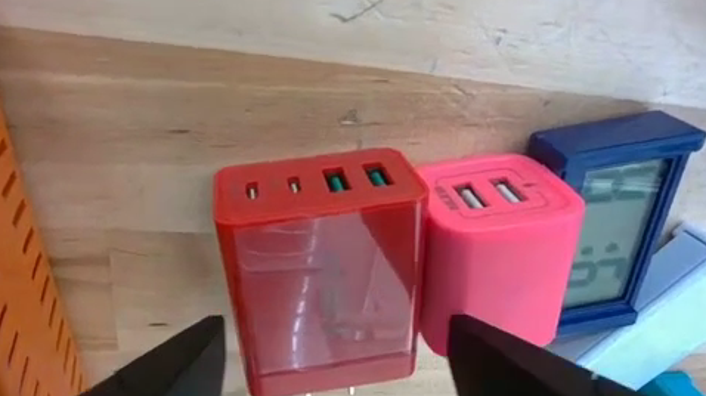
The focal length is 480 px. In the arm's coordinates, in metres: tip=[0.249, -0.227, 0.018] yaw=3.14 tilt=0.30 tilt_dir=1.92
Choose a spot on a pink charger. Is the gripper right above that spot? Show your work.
Pink charger: pixel (499, 266)
Where the gripper would land: (339, 324)
Gap right in the image ≈ 0.033 m
Gap up in the image ≈ 0.017 m
Image right, in the arm's axes = (cos(yaw), sin(yaw)) = (cos(3.14), sin(3.14)) = (-1.000, 0.002)
Image up, in the arm's axes = (-sin(yaw), cos(yaw)) = (-0.002, -1.000)
Move = gap right × image right + gap up × image up = 0.033 × (-1.000, 0.002) + 0.017 × (-0.002, -1.000) = (-0.033, -0.017) m
New position = tip + move = (0.249, -0.227) + (-0.033, -0.017) = (0.216, -0.244) m
Distance to move = √((-0.033)² + (-0.017)²) = 0.037 m
Lined up (within 0.02 m)? 0.037 ≥ 0.02, so no
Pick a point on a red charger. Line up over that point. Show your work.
Red charger: pixel (319, 280)
Where the gripper would land: (339, 324)
Gap right in the image ≈ -0.005 m
Gap up in the image ≈ 0.012 m
Image right, in the arm's axes = (cos(yaw), sin(yaw)) = (cos(3.14), sin(3.14)) = (-1.000, 0.002)
Image up, in the arm's axes = (-sin(yaw), cos(yaw)) = (-0.002, -1.000)
Move = gap right × image right + gap up × image up = -0.005 × (-1.000, 0.002) + 0.012 × (-0.002, -1.000) = (0.005, -0.012) m
New position = tip + move = (0.249, -0.227) + (0.005, -0.012) = (0.254, -0.239) m
Distance to move = √(0.005² + (-0.012)²) = 0.013 m
Already lined up (within 0.02 m)? 0.013 < 0.02, so yes
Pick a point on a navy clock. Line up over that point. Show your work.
Navy clock: pixel (619, 213)
Where the gripper would land: (339, 324)
Gap right in the image ≈ 0.074 m
Gap up in the image ≈ 0.015 m
Image right, in the arm's axes = (cos(yaw), sin(yaw)) = (cos(3.14), sin(3.14)) = (-1.000, 0.002)
Image up, in the arm's axes = (-sin(yaw), cos(yaw)) = (-0.002, -1.000)
Move = gap right × image right + gap up × image up = 0.074 × (-1.000, 0.002) + 0.015 × (-0.002, -1.000) = (-0.074, -0.015) m
New position = tip + move = (0.249, -0.227) + (-0.074, -0.015) = (0.175, -0.242) m
Distance to move = √((-0.074)² + (-0.015)²) = 0.076 m
Already lined up (within 0.02 m)? 0.076 ≥ 0.02, so no
